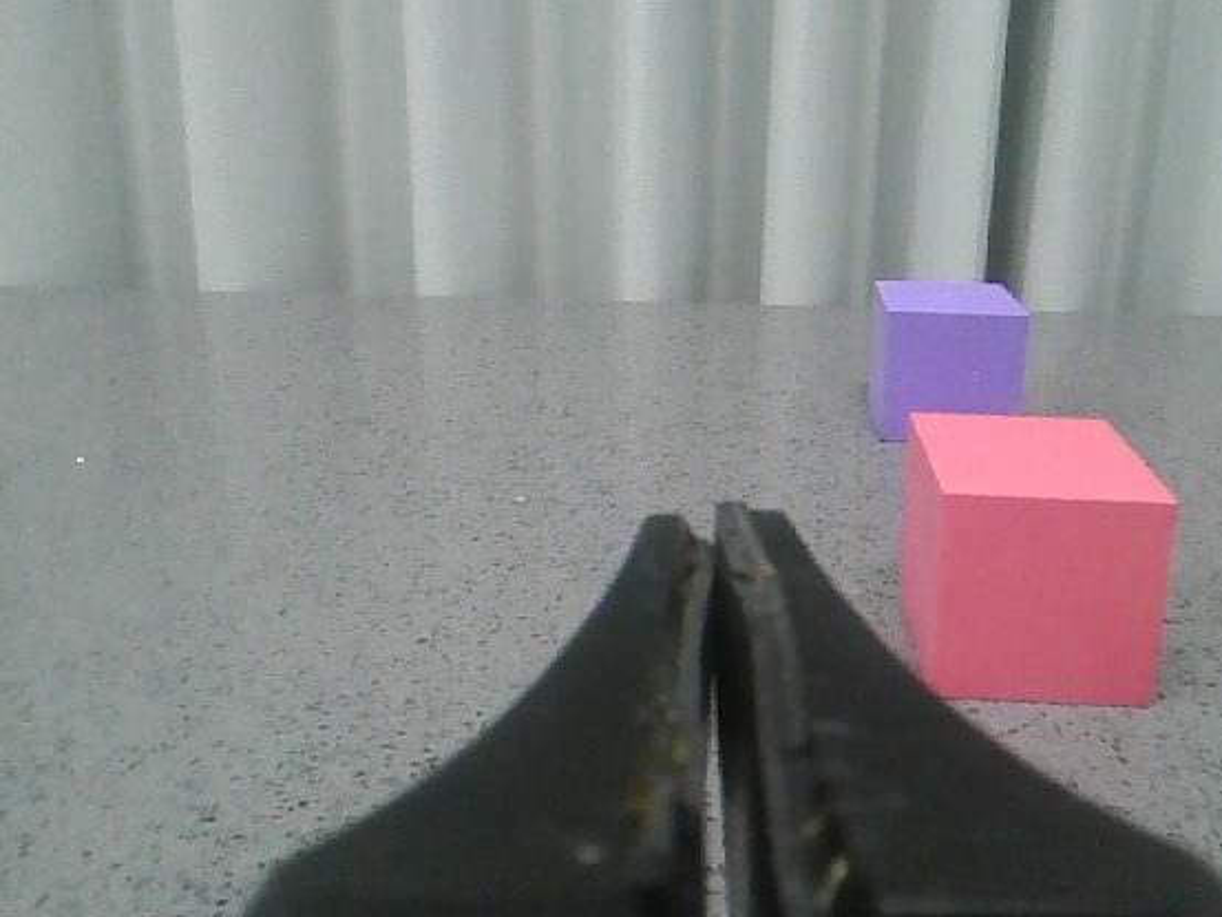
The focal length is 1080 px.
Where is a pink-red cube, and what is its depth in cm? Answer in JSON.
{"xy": [1039, 520], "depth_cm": 28.1}
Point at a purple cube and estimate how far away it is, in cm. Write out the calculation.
Location: (951, 341)
Opposite edges: (873, 360), (1024, 360)
Apparent span = 1024 − 873 = 151 px
Actual span ≈ 6.4 cm
Distance = focal length × actual span / apparent span = 1080 × 6.4 / 151 = 45.8 cm
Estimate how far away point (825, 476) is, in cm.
44.2
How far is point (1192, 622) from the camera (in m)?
0.339
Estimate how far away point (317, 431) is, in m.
0.481
